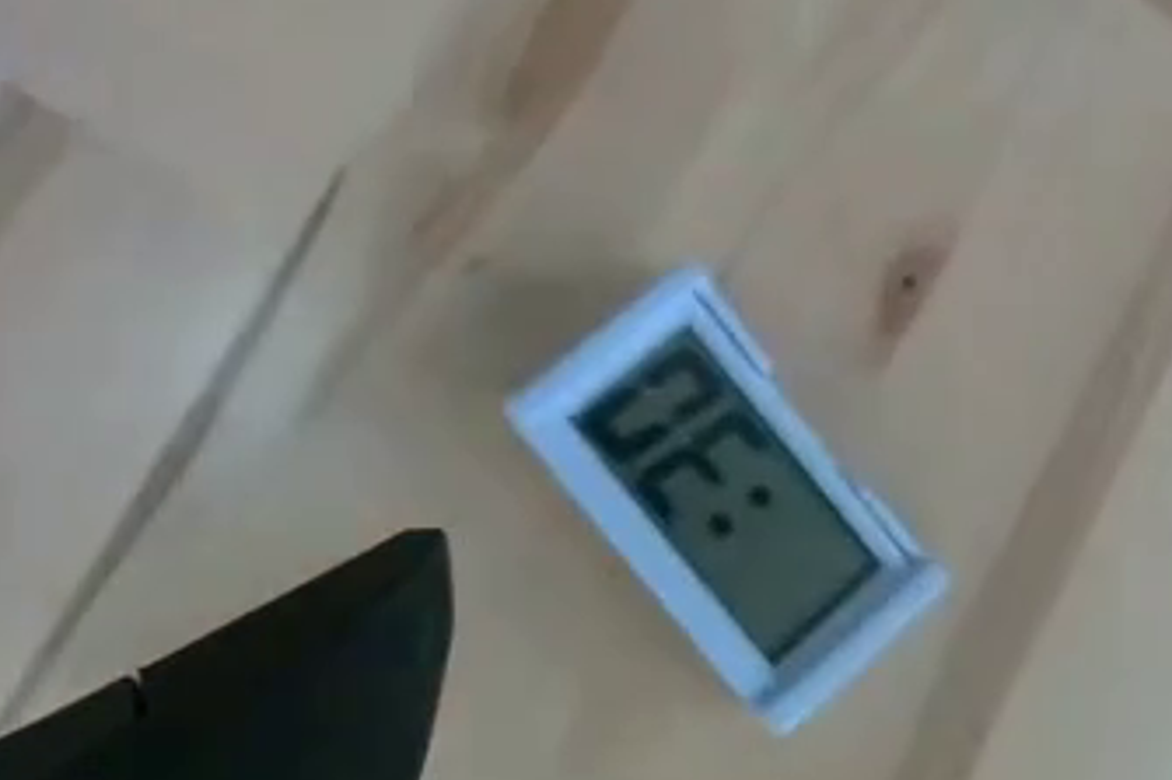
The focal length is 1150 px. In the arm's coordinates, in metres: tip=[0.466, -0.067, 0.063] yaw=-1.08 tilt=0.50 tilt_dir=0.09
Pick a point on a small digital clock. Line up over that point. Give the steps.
Small digital clock: at (774, 557)
Where the gripper would land: (730, 556)
Error right in the image ≈ 0.007 m
Error up in the image ≈ 0.000 m
Image right, in the arm's axes = (cos(yaw), sin(yaw)) = (cos(-1.08), sin(-1.08)) = (0.471, -0.882)
Image up, in the arm's axes = (-sin(yaw), cos(yaw)) = (0.882, 0.471)
Move = error right · image right + error up · image up = 0.007 · (0.471, -0.882) + 0.000 · (0.882, 0.471) = (0.003, -0.006) m
Target = tip + move = (0.466, -0.067) + (0.003, -0.006) = (0.469, -0.073) m
Distance to move = √(0.003² + (-0.006)²) = 0.007 m
Lined up already (within 0.02 m)? 0.007 < 0.02, so yes
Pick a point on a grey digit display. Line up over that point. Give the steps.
Grey digit display: at (722, 487)
Where the gripper would land: (730, 556)
Error right in the image ≈ -0.002 m
Error up in the image ≈ 0.010 m
Image right, in the arm's axes = (cos(yaw), sin(yaw)) = (cos(-1.08), sin(-1.08)) = (0.471, -0.882)
Image up, in the arm's axes = (-sin(yaw), cos(yaw)) = (0.882, 0.471)
Move = error right · image right + error up · image up = -0.002 · (0.471, -0.882) + 0.010 · (0.882, 0.471) = (0.008, 0.006) m
Target = tip + move = (0.466, -0.067) + (0.008, 0.006) = (0.474, -0.061) m
Distance to move = √(0.008² + 0.006²) = 0.010 m
Lined up already (within 0.02 m)? 0.010 < 0.02, so yes
